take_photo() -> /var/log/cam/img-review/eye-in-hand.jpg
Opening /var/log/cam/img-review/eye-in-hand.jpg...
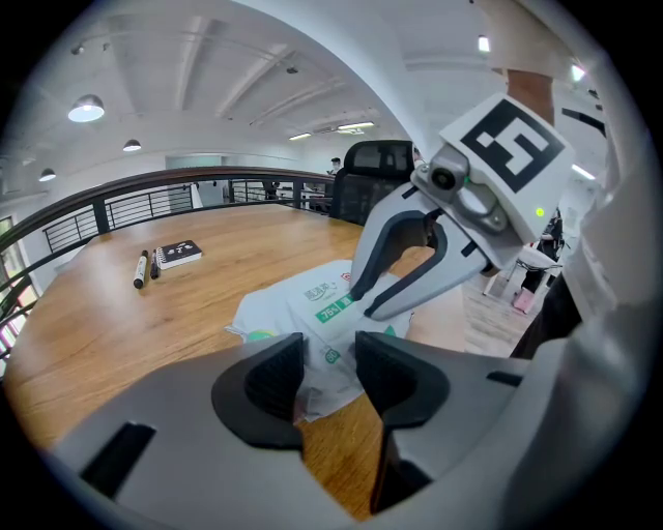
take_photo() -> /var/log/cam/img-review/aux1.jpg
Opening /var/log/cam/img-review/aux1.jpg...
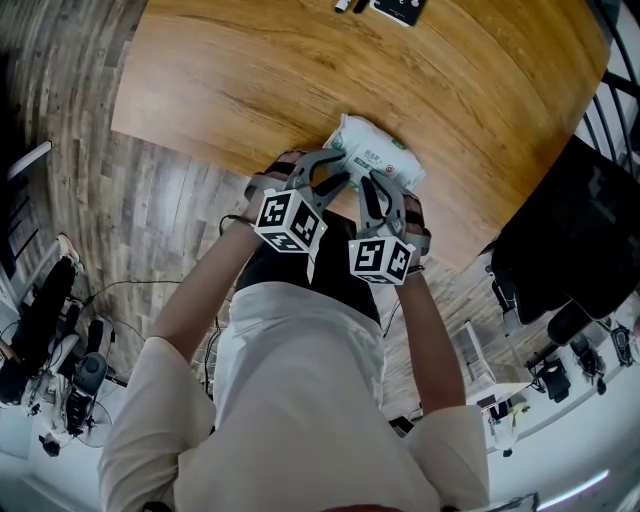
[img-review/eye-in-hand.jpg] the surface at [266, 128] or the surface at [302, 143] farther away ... surface at [302, 143]
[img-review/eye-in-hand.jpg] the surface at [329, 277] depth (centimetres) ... 16.3
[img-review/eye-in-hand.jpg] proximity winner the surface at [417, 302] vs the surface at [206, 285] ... surface at [417, 302]
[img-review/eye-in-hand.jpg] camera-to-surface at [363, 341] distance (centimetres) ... 8.5
